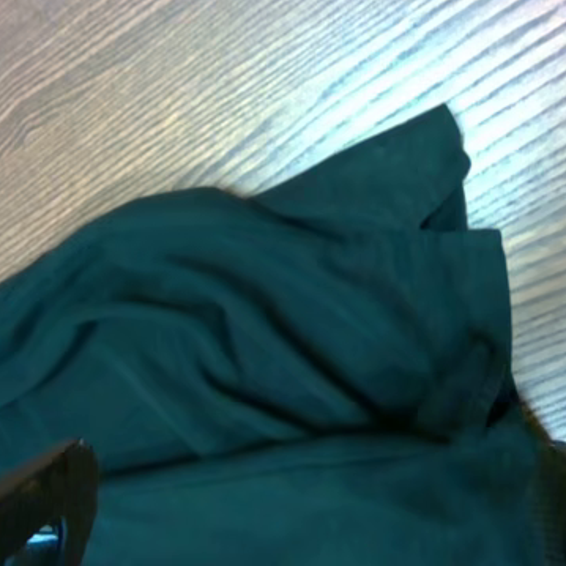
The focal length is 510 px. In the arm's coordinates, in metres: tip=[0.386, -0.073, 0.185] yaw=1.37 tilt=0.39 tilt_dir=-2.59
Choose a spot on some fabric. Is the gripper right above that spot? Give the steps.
Fabric: at (259, 338)
Where the gripper would land: (410, 296)
Offset right in the picture ≈ -0.086 m
Offset up in the picture ≈ -0.029 m
Picture right, in the arm's axes = (cos(yaw), sin(yaw)) = (cos(1.37), sin(1.37)) = (0.199, 0.980)
Picture up, in the arm's axes = (-sin(yaw), cos(yaw)) = (-0.980, 0.199)
Move = offset right × picture right + offset up × picture up = -0.086 × (0.199, 0.980) + (-0.029) × (-0.980, 0.199) = (0.011, -0.090) m
Target = tip + move = (0.386, -0.073) + (0.011, -0.090) = (0.397, -0.163) m
Length of the move = √(0.011² + (-0.090)²) = 0.091 m
Lined up (within 0.02 m)? 0.091 ≥ 0.02, so no
